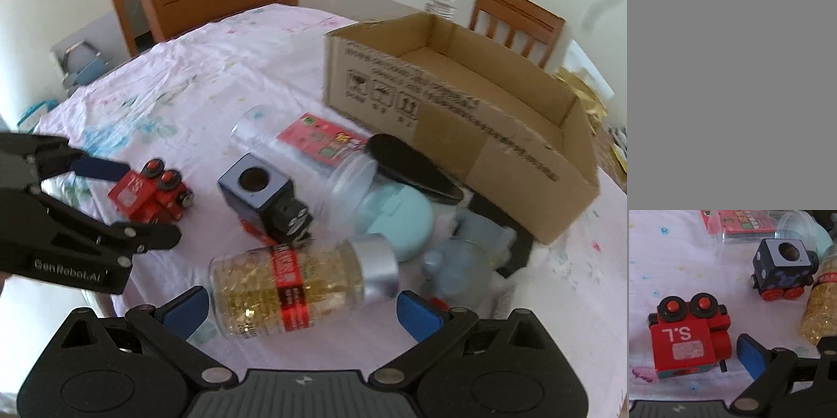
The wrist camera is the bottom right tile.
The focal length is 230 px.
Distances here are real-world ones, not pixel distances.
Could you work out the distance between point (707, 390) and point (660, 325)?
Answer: Roughly 5.4cm
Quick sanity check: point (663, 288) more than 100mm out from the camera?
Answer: Yes
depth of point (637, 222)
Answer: Roughly 21.4cm
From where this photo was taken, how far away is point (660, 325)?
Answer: Roughly 13.0cm
